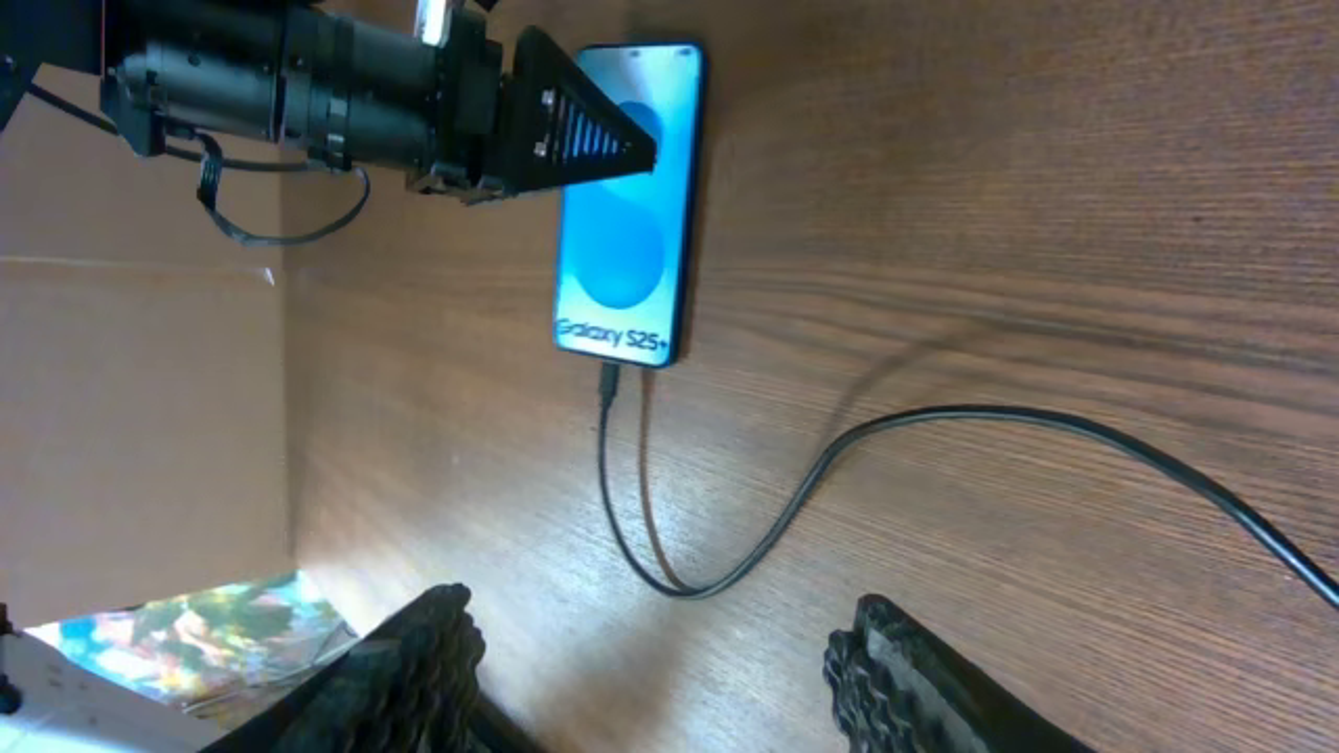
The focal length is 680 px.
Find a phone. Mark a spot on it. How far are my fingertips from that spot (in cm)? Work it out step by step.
Where the fingertips would meet: pixel (661, 624), depth ≈ 9.5 cm
Phone: pixel (624, 233), depth ≈ 35.7 cm
Forward = object depth − fingertip depth = 35.7 − 9.5 = 26.2 cm
Right of the fingertips ≈ -2.0 cm
Down from the fingertips ≈ -10.9 cm
Distance = √(forward² + right² + down²) = √(26.2² + (-2.0)² + (-10.9)²) = 28.4 cm
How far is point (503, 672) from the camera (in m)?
0.506
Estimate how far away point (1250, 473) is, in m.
0.190
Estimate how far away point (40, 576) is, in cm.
71.9
